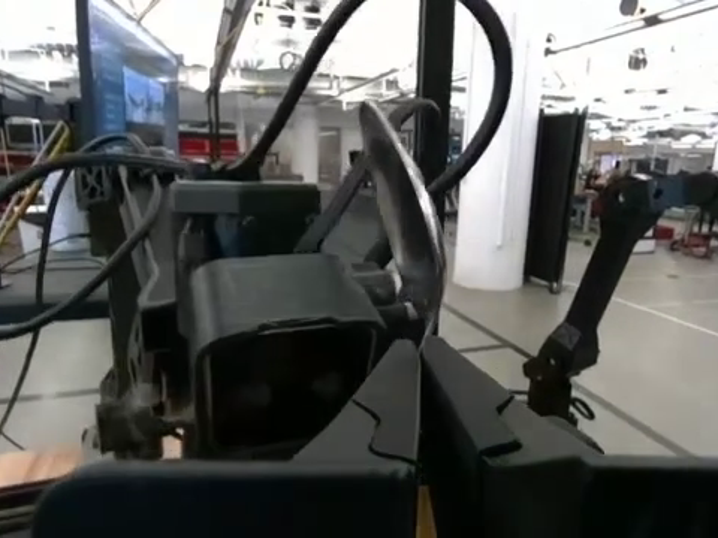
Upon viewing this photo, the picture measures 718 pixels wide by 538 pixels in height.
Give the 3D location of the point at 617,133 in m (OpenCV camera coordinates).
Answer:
(2.870, -1.504, 5.302)

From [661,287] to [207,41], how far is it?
16.262 feet

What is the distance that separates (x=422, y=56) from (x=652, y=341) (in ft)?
12.102

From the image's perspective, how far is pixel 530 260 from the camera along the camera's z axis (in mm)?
4709

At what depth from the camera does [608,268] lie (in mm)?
662

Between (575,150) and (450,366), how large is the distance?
15.365ft

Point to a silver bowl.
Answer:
(404,180)

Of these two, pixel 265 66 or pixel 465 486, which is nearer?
pixel 465 486

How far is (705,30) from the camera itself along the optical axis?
4.877m

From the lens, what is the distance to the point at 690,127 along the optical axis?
17.225 feet

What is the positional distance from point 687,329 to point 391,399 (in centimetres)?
450.1

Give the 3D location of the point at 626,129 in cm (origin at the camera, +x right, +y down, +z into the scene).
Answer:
(296.5, -155.1, 528.9)

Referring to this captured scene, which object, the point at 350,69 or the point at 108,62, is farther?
the point at 350,69

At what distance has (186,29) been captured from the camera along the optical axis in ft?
13.692

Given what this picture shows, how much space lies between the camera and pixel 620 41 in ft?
16.320

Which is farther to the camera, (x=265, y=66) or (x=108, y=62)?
(x=265, y=66)

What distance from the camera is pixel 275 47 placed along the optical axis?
15.571ft

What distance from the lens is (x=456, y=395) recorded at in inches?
2.98
